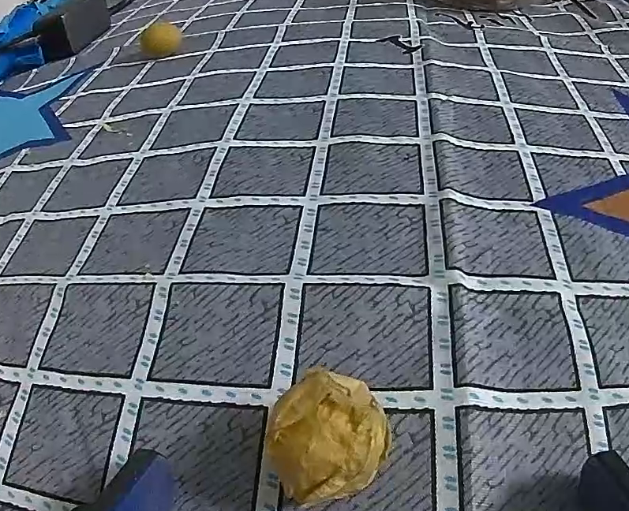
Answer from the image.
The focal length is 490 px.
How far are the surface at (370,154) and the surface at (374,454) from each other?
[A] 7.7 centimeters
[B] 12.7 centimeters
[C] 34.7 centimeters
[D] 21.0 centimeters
[B] 12.7 centimeters

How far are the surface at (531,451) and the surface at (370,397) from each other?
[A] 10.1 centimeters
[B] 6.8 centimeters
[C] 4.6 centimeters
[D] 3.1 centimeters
[C] 4.6 centimeters

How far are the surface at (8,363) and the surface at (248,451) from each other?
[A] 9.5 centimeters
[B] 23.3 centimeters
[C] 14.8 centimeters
[A] 9.5 centimeters

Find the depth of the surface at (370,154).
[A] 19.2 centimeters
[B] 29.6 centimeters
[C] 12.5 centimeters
[A] 19.2 centimeters

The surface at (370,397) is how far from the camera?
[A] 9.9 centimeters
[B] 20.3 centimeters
[A] 9.9 centimeters

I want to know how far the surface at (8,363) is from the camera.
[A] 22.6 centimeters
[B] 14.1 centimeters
[B] 14.1 centimeters

